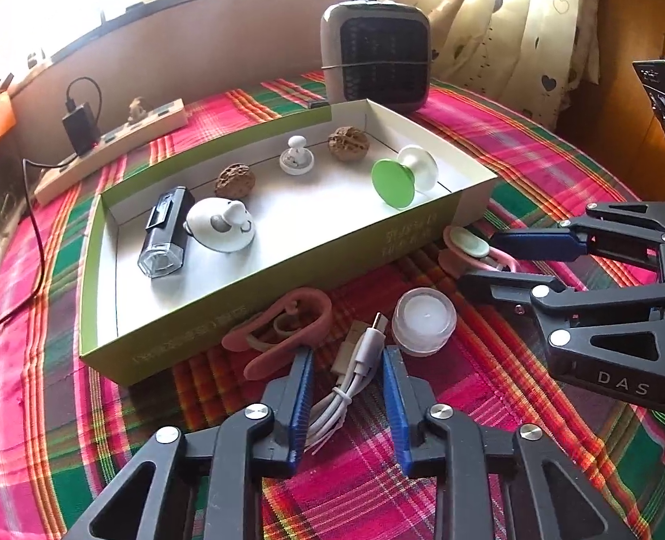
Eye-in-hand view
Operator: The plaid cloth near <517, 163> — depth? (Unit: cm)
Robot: 23.8
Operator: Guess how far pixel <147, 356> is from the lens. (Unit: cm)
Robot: 11.0
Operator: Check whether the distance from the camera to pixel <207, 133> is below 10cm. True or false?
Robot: false
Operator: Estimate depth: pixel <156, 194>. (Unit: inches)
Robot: 7.9
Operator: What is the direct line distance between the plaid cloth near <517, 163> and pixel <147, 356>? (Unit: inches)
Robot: 12.8
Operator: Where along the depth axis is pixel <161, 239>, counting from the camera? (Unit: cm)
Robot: 15.2
